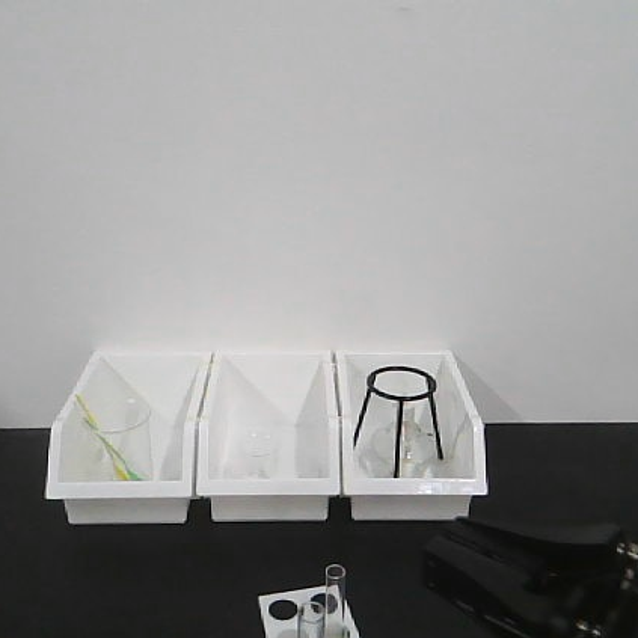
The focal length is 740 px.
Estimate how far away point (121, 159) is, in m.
0.877
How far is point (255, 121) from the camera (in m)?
0.859
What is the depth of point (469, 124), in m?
0.869
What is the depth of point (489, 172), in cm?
89.3
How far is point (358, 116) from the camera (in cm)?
85.7
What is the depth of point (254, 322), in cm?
96.1
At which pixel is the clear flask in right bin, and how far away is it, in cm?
(377, 453), 94.1 cm
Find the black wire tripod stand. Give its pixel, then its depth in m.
(373, 389), 0.980 m
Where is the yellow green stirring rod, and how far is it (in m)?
(122, 466), 0.903 m
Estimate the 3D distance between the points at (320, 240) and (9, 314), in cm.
41.3
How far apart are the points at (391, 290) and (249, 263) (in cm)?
18.3
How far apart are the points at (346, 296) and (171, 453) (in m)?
0.303
